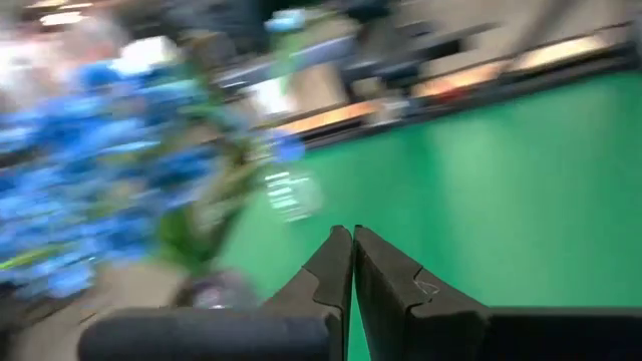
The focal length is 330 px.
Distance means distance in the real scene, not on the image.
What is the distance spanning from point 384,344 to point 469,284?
32.3 cm

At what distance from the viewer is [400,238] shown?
436mm

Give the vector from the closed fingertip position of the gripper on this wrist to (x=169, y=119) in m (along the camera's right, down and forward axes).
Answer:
(-0.131, -0.069, 0.143)

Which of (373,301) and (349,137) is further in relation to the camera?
(349,137)

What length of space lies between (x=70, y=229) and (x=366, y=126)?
1.806 feet

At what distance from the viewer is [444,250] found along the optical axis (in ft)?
1.293

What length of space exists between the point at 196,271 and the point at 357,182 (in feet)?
1.062

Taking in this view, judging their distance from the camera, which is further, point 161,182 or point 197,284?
point 197,284

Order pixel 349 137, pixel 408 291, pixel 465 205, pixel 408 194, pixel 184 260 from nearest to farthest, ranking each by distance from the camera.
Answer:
pixel 408 291, pixel 184 260, pixel 465 205, pixel 408 194, pixel 349 137

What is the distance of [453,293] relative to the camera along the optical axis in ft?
0.207

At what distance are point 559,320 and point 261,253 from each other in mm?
515

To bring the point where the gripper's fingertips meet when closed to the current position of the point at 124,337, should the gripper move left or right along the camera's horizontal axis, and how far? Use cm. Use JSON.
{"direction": "left", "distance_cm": 3.2}

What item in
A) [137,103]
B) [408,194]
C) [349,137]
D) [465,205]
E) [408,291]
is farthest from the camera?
[349,137]

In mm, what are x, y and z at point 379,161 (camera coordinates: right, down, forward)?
(101, -39, 590)

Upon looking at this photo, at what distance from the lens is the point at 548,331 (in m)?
0.035

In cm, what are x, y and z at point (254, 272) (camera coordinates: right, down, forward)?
(-10.6, 13.5, 49.5)

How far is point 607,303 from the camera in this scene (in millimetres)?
288

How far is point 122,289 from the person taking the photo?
206.5 centimetres

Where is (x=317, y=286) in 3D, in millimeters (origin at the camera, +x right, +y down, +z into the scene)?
(-1, 21, 65)

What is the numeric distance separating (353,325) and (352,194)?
0.233 meters

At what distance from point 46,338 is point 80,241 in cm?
247.2

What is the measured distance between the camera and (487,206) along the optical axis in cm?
42.1

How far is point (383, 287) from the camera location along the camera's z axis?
6.9cm

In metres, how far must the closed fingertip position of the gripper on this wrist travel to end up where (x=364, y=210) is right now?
0.402

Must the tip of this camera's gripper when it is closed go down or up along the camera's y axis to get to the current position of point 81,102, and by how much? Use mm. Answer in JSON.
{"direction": "up", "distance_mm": 72}

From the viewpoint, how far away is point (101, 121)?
0.215 meters

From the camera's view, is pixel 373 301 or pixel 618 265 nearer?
pixel 373 301
